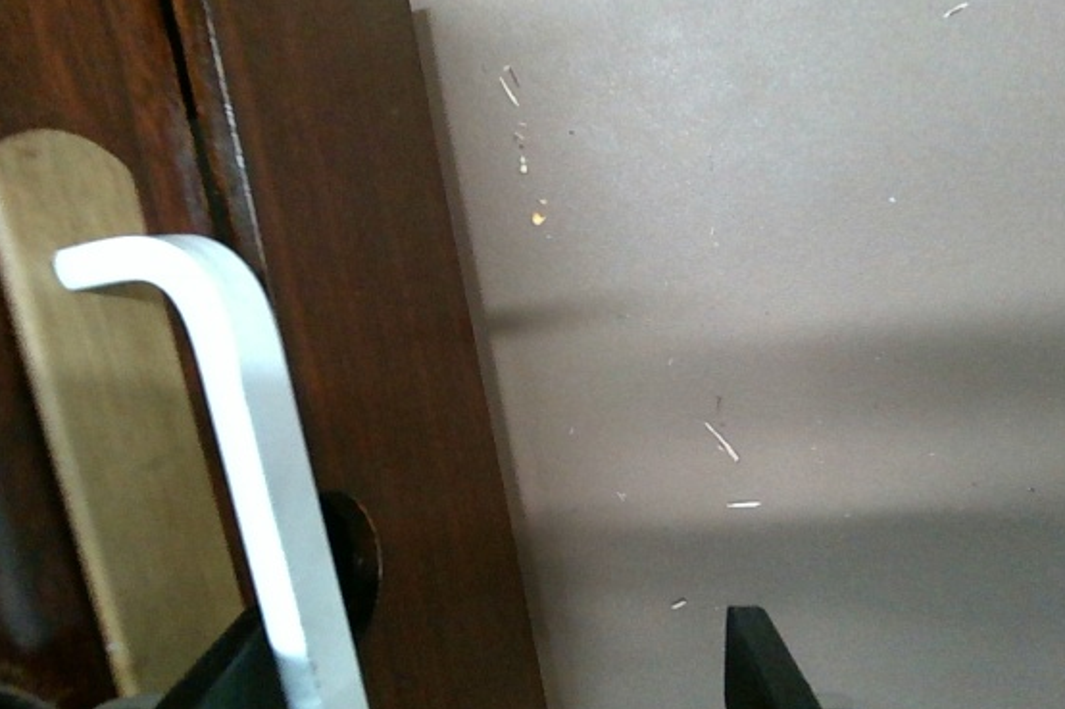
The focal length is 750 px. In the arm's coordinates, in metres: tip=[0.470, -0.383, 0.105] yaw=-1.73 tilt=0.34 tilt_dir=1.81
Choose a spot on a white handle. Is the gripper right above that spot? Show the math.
White handle: at (214, 291)
Where the gripper would land: (624, 448)
Error right in the picture ≈ -0.033 m
Error up in the picture ≈ 0.080 m
Picture right, in the arm's axes = (cos(yaw), sin(yaw)) = (cos(-1.73), sin(-1.73)) = (-0.159, -0.987)
Picture up, in the arm's axes = (-sin(yaw), cos(yaw)) = (0.987, -0.159)
Move = error right * picture right + error up * picture up = -0.033 * (-0.159, -0.987) + 0.080 * (0.987, -0.159) = (0.084, 0.020) m
Target = tip + move = (0.470, -0.383) + (0.084, 0.020) = (0.554, -0.363) m
Length of the move = sqrt(0.084^2 + 0.020^2) = 0.086 m
Lined up (within 0.02 m)? 0.086 >= 0.02, so no
